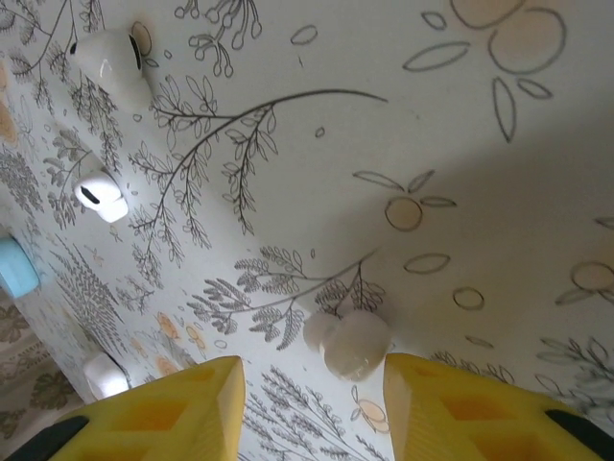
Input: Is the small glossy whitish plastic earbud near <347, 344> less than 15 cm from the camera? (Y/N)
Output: Y
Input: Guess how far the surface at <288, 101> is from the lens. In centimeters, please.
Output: 8.5
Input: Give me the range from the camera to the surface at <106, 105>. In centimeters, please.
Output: 13.6
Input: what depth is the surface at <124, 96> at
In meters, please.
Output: 0.109
